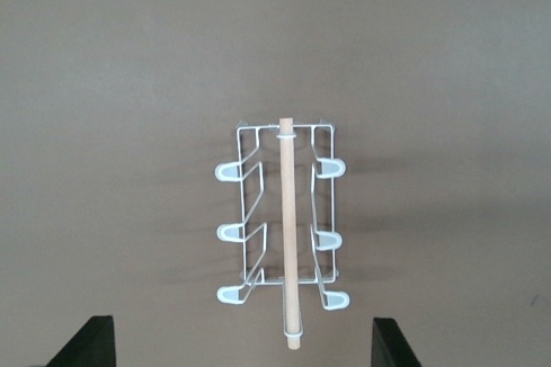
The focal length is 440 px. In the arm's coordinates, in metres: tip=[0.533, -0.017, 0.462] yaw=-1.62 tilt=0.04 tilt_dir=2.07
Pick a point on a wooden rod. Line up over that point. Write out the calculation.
Wooden rod: pixel (285, 123)
Where the gripper would land: (274, 187)
Gap right in the image: about 0.017 m
Gap up in the image: about 0.087 m
Image right, in the arm's axes = (cos(yaw), sin(yaw)) = (cos(-1.62), sin(-1.62)) = (-0.049, -0.999)
Image up, in the arm's axes = (-sin(yaw), cos(yaw)) = (0.999, -0.049)
Move = gap right * image right + gap up * image up = 0.017 * (-0.049, -0.999) + 0.087 * (0.999, -0.049) = (0.086, -0.021) m
New position = tip + move = (0.533, -0.017) + (0.086, -0.021) = (0.619, -0.038) m
Length of the move = sqrt(0.086^2 + (-0.021)^2) = 0.089 m
Lined up before the move (within 0.02 m)? 0.089 >= 0.02, so no
